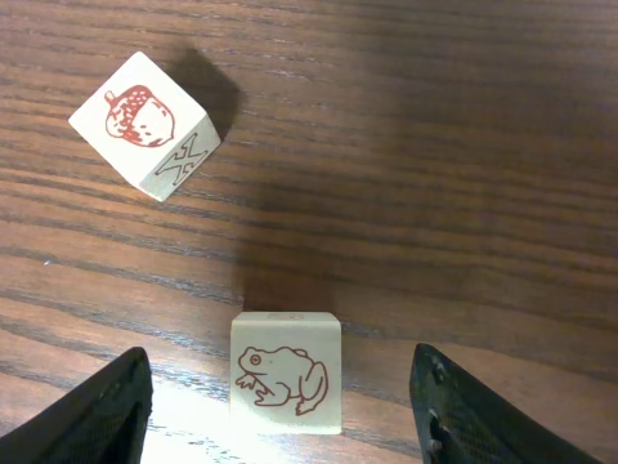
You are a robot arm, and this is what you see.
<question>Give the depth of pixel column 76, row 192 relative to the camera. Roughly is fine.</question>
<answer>14 cm</answer>
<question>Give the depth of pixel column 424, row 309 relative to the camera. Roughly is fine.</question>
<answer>15 cm</answer>
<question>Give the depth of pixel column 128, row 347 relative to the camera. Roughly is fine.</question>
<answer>14 cm</answer>
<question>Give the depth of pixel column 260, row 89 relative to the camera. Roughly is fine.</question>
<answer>15 cm</answer>
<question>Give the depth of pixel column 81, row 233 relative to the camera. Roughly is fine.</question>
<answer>14 cm</answer>
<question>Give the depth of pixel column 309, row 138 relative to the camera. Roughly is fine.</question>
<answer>15 cm</answer>
